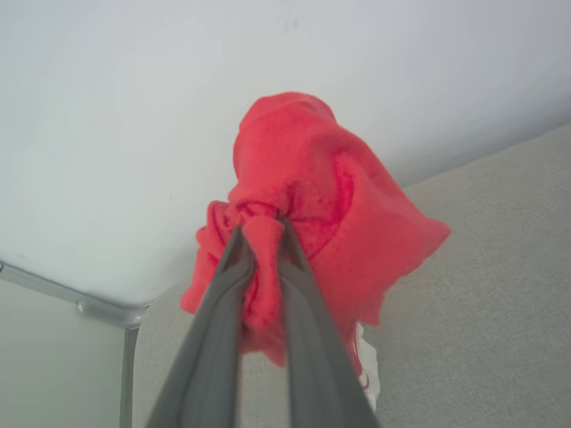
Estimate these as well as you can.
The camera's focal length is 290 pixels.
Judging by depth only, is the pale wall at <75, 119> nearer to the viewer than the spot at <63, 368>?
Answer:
yes
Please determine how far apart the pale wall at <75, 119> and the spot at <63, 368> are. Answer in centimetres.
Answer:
54.2 cm
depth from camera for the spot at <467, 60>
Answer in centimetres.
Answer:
46.6 cm
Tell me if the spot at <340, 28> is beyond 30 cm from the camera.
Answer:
yes
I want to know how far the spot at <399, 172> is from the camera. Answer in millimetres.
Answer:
640 mm
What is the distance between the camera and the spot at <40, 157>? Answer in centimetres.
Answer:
40.1 cm
